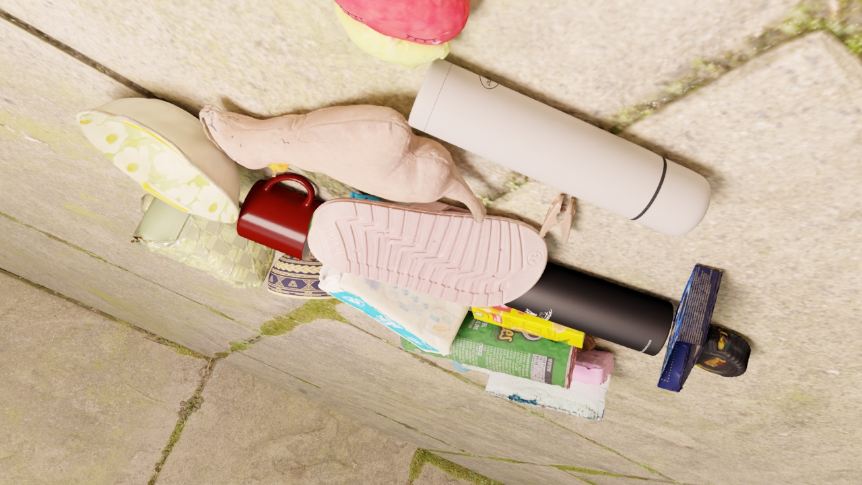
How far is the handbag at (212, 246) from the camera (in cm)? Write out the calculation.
Edges: (142, 216), (269, 270)
Actual size ≈ 18.9 cm
Size in the image = sqrt((269 - 142)^2 + (270 - 216)^2) = 138 px
Focal length ≈ 620 px
Distance = focal length * actual size / size in the image = 620 * 18.9 / 138 = 84.9 cm
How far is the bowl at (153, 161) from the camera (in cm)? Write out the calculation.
Edges: (98, 106), (236, 220)
Actual size ≈ 19.7 cm
Size in the image = sqrt((236 - 98)^2 + (220 - 106)^2) = 179 px
Distance = focal length * actual size / size in the image = 620 * 19.7 / 179 = 68.2 cm
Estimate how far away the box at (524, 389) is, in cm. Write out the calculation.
Edges: (456, 368), (612, 368)
Actual size ≈ 22.5 cm
Size in the image = 612 - 456 = 156 px
Distance = focal length * actual size / size in the image = 620 * 22.5 / 156 = 89.4 cm
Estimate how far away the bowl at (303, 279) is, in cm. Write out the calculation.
Edges: (274, 261), (330, 297)
Actual size ≈ 9.5 cm
Size in the image = sqrt((330 - 274)^2 + (297 - 261)^2) = 67 px
Distance = focal length * actual size / size in the image = 620 * 9.5 / 67 = 87.9 cm
